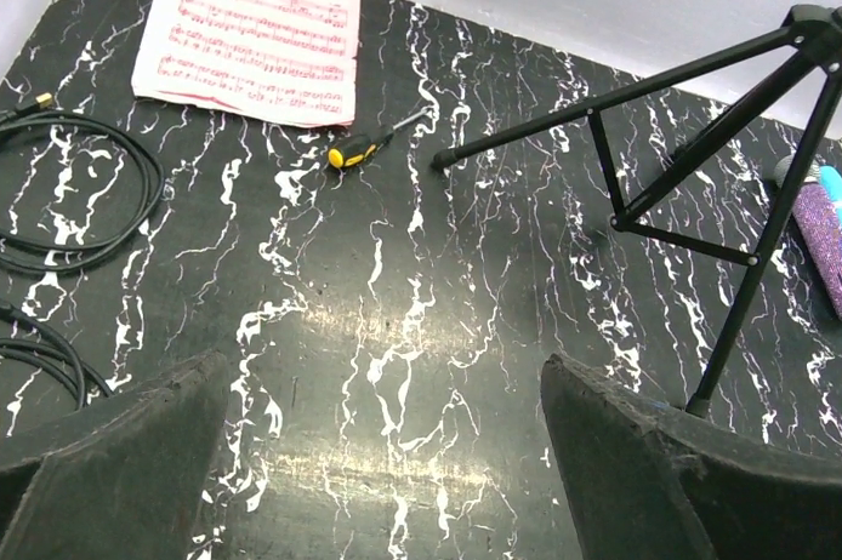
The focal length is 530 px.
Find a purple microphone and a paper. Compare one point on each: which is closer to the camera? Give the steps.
Purple microphone: pixel (814, 211), depth ~ 67.3 cm
Paper: pixel (249, 57), depth ~ 54.7 cm
Depths: 54.7 < 67.3
Closer: paper
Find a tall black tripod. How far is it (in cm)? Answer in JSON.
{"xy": [828, 33], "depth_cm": 35.9}
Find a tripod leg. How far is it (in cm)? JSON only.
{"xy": [774, 39], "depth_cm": 37.5}
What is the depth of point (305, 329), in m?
0.427
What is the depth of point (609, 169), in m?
0.521
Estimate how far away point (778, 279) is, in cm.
63.6
